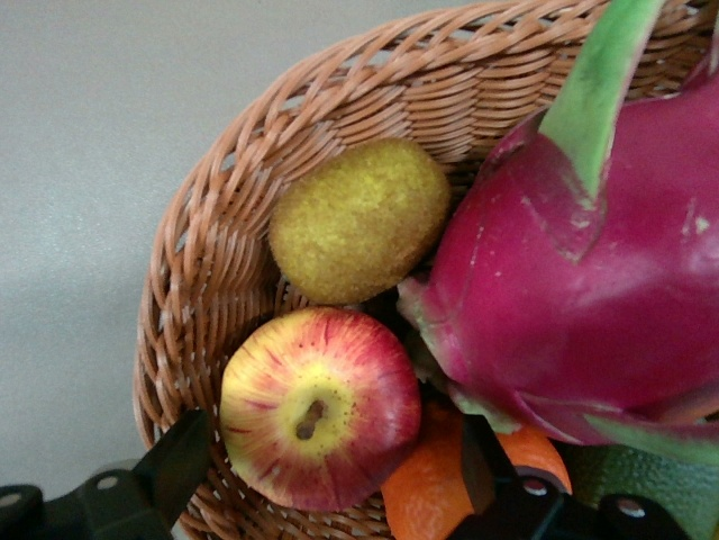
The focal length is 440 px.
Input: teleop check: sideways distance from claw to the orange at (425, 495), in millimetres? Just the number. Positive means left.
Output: -32
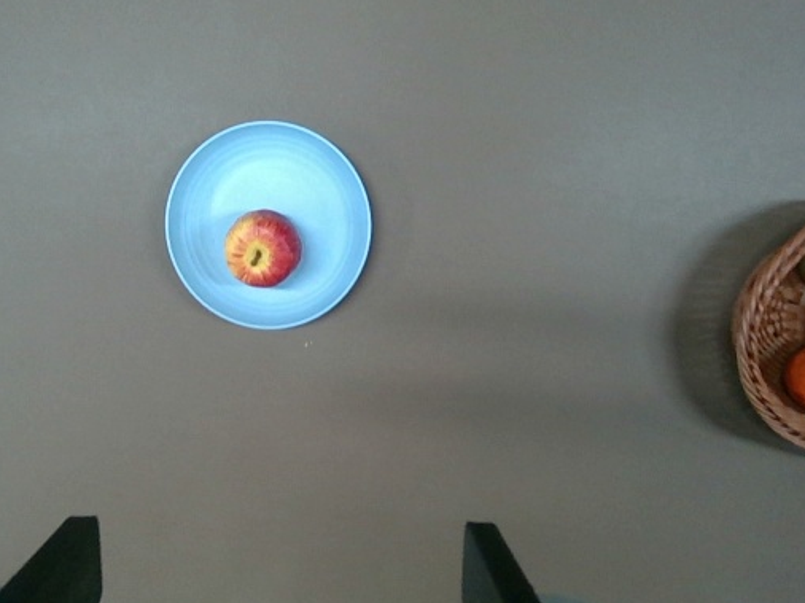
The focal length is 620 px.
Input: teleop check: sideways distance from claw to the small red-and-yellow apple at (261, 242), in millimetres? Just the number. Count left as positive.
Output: 45
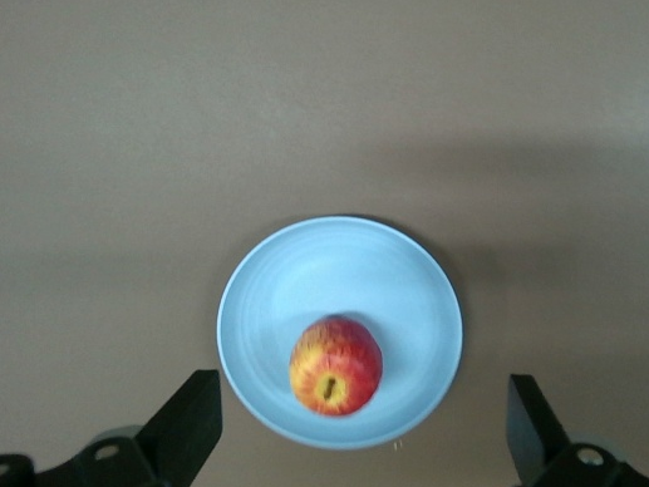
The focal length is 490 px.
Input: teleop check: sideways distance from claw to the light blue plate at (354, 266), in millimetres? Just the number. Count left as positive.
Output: 24
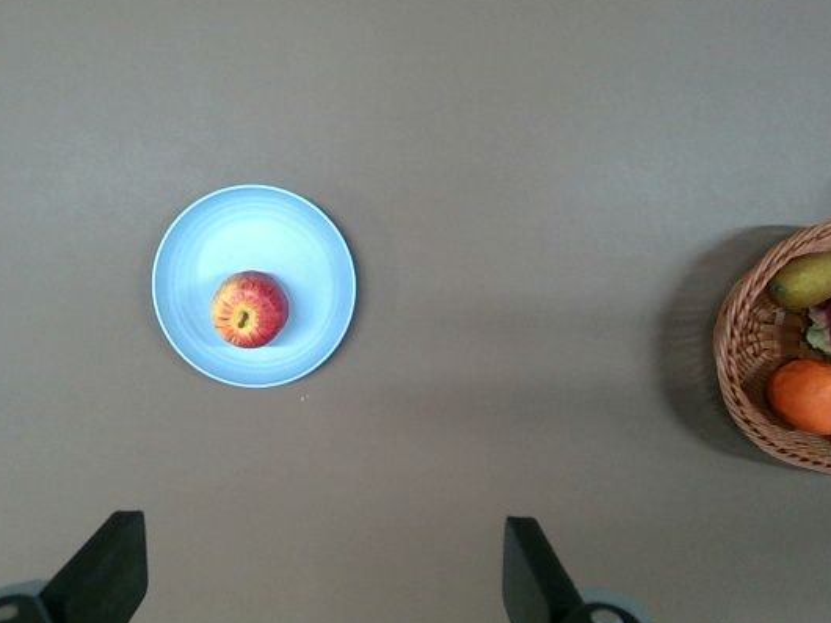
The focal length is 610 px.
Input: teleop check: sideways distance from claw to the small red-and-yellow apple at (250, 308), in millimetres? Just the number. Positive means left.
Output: 95
